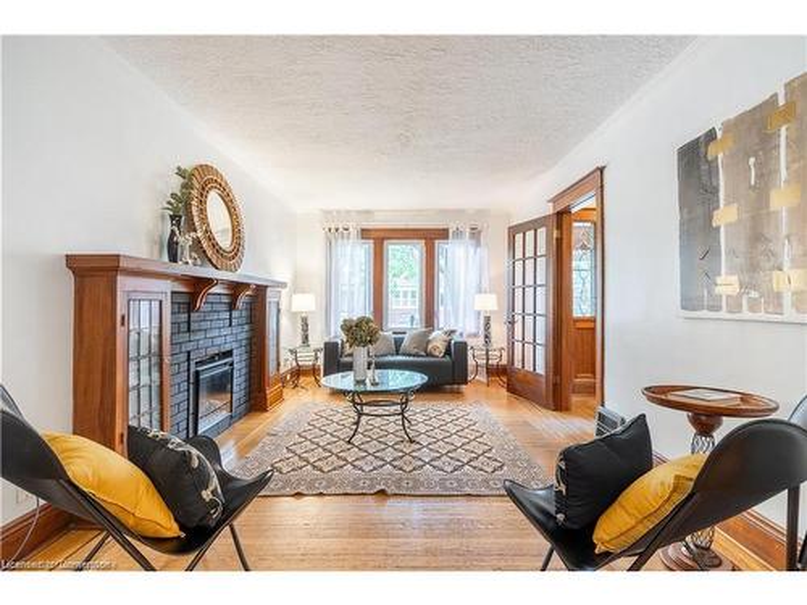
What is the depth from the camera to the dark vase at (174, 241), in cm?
278.3
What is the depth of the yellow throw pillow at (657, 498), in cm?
115.6
